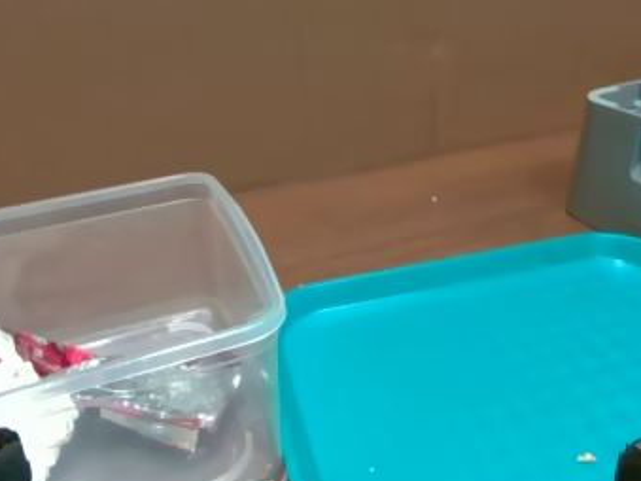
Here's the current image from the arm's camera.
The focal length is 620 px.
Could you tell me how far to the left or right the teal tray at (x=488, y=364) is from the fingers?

right 97mm

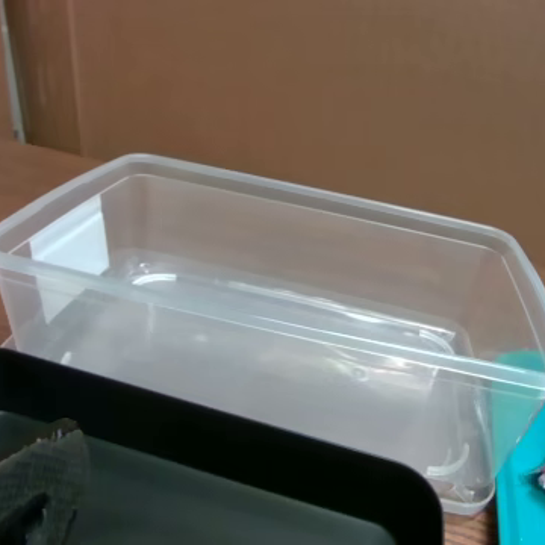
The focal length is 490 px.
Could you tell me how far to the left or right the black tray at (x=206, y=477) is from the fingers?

left 63mm

